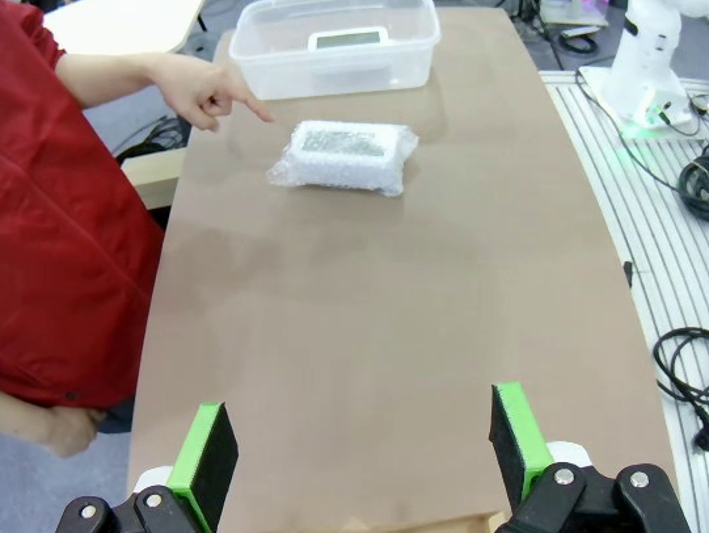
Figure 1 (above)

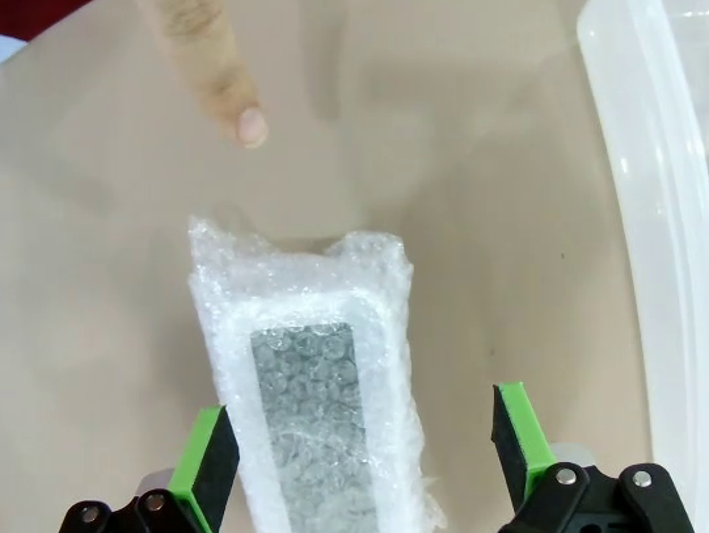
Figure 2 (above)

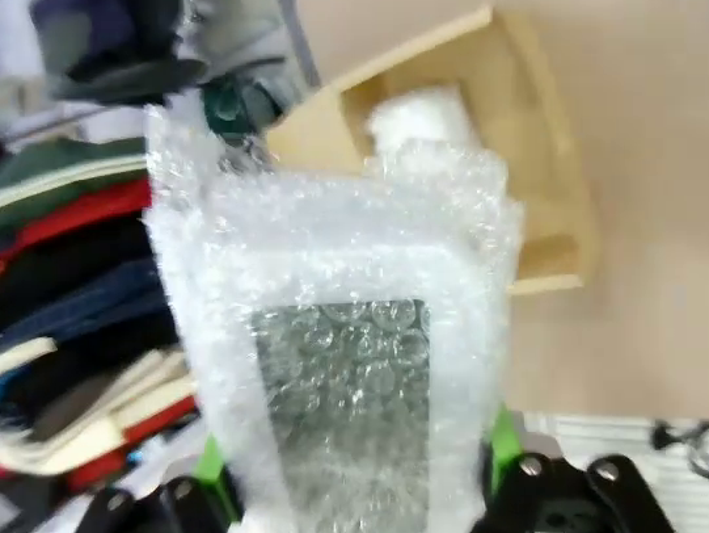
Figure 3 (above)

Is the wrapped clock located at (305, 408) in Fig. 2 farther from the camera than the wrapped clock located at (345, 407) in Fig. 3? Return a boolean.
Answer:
True
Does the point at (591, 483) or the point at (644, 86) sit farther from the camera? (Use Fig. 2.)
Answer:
The point at (644, 86)
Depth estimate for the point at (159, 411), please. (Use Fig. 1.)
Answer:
492mm
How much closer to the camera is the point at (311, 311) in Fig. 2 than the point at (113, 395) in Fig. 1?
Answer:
457mm
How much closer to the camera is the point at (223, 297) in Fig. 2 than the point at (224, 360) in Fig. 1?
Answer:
338mm
